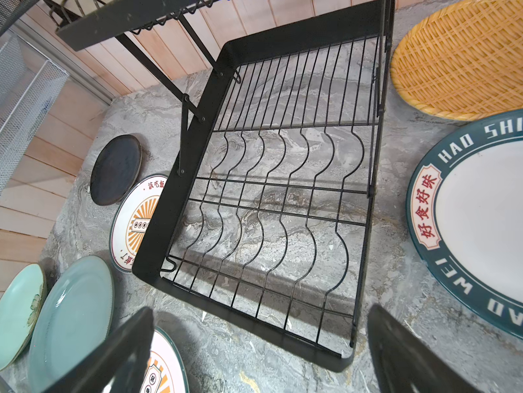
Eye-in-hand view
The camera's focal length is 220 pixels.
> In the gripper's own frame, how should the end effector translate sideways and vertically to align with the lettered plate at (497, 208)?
0.242 m right, then 0.024 m down
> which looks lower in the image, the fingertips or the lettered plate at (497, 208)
the fingertips
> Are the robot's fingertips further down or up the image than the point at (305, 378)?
up
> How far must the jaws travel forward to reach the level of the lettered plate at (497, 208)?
approx. 0.125 m
